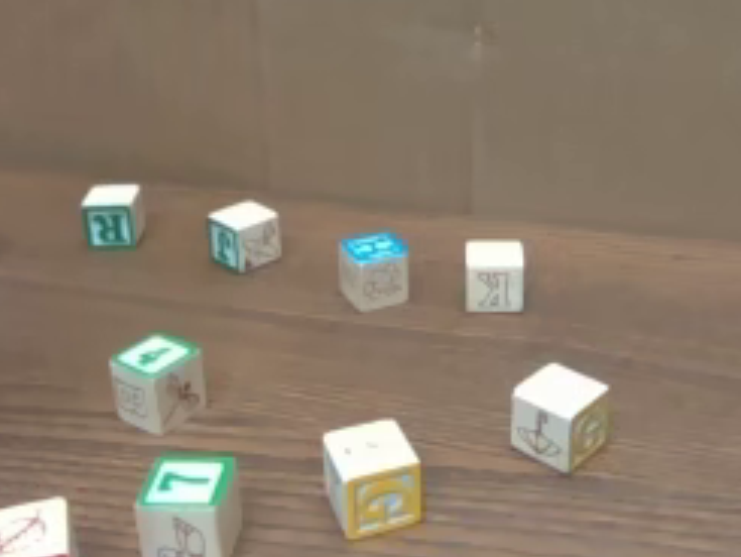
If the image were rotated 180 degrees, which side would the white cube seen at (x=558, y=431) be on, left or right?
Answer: left
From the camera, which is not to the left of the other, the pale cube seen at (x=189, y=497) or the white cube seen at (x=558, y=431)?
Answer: the white cube
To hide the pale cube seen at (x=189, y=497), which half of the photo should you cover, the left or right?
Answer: left
